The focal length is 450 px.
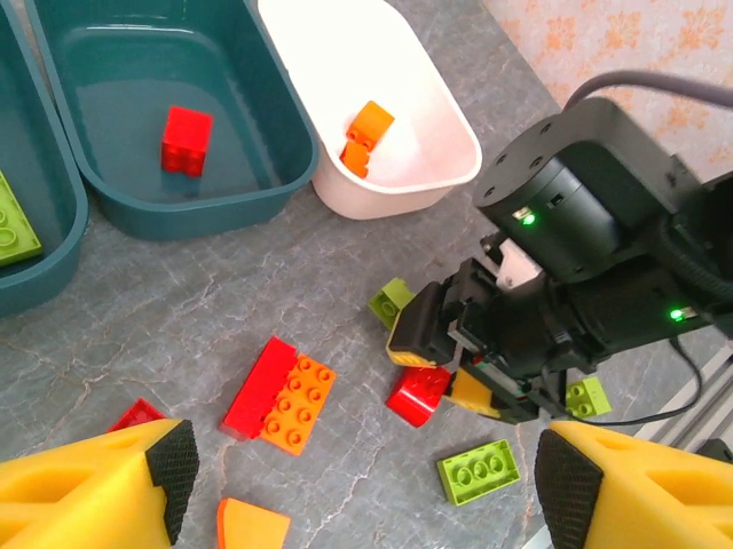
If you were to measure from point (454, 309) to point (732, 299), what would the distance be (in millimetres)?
136

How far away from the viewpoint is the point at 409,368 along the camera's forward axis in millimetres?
354

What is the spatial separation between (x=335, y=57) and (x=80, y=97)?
0.848 ft

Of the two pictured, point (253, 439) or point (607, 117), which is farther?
point (253, 439)

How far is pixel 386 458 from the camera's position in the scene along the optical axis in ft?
1.08

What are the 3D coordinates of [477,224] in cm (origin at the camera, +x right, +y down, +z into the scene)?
(12.2, -5.4, 47.3)

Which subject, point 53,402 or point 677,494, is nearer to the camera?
point 677,494

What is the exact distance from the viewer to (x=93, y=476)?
0.07m

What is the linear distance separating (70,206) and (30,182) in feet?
0.18

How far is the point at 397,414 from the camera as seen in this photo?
0.35m

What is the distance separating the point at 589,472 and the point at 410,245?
0.36m

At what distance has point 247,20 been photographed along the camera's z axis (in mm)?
385

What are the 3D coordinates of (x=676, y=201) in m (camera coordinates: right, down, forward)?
(0.129, -0.030, 0.182)

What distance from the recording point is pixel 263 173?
39.1 cm

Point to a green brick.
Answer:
(9,235)

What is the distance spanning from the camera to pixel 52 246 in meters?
0.30

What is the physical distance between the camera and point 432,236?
0.44m

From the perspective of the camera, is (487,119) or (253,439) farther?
(487,119)
